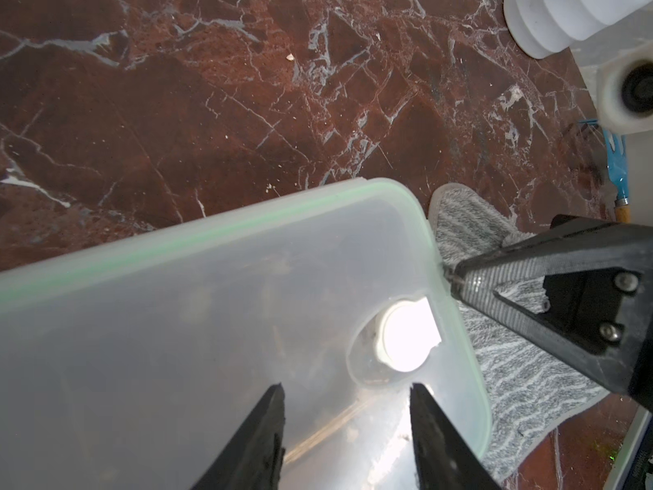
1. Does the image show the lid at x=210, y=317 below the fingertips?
no
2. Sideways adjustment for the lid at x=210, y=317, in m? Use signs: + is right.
-0.078
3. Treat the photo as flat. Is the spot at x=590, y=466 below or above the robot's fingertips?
below
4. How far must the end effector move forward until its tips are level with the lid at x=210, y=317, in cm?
6.1
